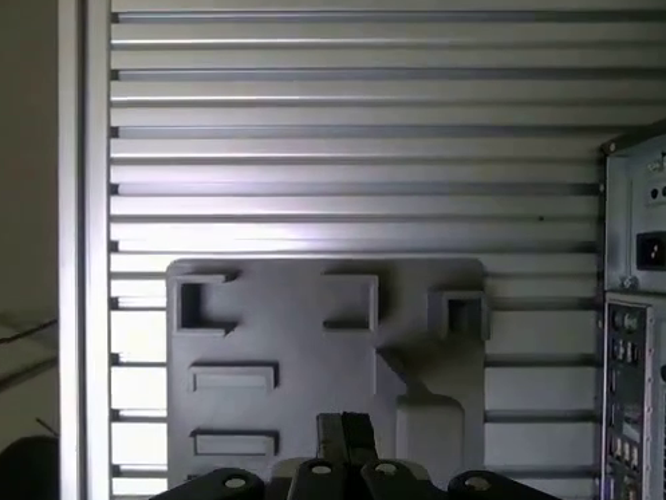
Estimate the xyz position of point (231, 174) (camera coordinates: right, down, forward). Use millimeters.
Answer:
(-71, -52, 365)

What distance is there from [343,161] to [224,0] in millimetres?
139

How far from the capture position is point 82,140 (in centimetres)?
36.3

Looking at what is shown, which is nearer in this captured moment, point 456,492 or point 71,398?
point 456,492

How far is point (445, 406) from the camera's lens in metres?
0.225

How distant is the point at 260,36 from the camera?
368 mm

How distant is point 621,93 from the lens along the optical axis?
37.7cm

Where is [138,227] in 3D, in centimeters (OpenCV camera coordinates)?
(-13.5, -1.6, 36.1)

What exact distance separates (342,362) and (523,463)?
0.147 meters

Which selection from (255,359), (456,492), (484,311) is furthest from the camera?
(255,359)

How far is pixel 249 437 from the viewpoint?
1.134 ft

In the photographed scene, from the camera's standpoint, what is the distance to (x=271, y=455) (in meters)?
0.346

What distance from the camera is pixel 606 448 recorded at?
0.358m

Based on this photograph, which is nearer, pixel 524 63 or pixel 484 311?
pixel 484 311

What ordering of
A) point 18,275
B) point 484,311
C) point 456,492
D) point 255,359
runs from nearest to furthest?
point 456,492 → point 484,311 → point 255,359 → point 18,275

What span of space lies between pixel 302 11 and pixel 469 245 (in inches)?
7.81

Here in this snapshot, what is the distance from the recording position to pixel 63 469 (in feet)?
1.158

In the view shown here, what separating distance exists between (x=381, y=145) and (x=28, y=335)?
3.510 ft

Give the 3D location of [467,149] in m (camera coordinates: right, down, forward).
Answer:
(0.091, -0.069, 0.373)

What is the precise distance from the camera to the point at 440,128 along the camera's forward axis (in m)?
0.372

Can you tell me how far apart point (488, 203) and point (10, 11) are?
4.000 feet

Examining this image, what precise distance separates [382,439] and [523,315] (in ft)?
0.423
